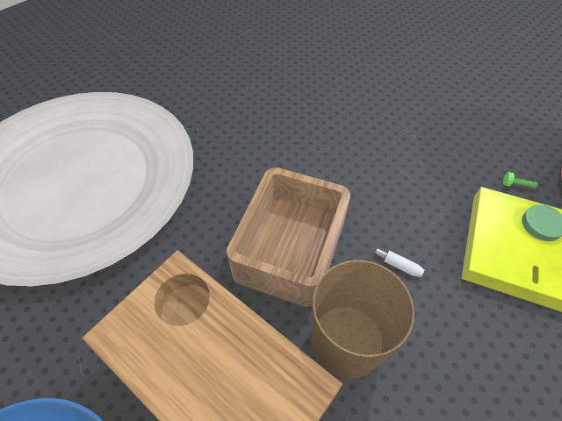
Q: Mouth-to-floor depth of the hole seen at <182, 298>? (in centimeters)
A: 2
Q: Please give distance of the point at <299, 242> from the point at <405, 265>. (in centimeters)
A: 10
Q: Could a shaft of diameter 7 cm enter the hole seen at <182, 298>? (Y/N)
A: N
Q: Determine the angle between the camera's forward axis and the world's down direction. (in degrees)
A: 34
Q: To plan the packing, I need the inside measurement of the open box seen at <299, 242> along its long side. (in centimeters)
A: 9
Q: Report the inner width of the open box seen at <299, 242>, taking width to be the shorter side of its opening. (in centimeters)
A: 7
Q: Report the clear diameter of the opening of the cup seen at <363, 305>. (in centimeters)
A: 6
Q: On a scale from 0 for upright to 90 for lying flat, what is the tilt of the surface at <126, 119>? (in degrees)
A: 76
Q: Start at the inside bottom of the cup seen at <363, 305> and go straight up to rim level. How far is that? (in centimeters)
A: 8
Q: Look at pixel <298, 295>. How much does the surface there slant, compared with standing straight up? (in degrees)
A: 0
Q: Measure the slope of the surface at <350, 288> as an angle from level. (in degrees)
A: 87
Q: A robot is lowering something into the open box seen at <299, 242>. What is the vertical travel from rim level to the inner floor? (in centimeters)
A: 4
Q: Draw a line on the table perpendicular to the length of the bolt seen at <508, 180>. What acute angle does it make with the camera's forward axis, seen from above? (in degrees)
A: 17
